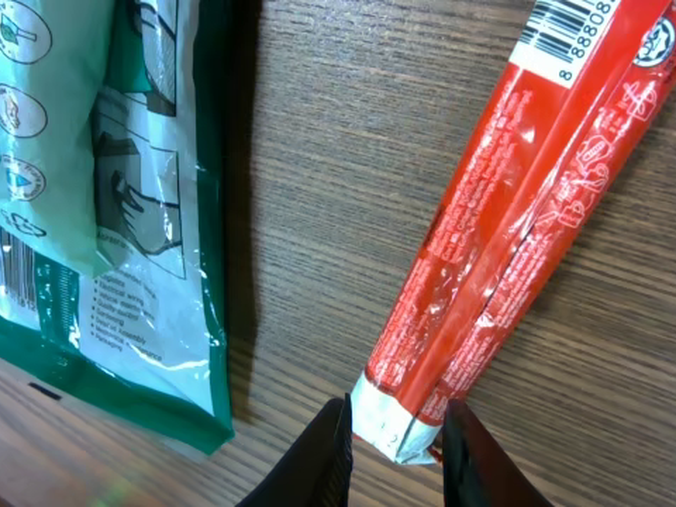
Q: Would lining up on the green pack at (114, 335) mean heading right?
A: no
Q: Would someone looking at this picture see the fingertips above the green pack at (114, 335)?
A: no
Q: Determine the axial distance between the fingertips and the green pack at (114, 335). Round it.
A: ~0.06m
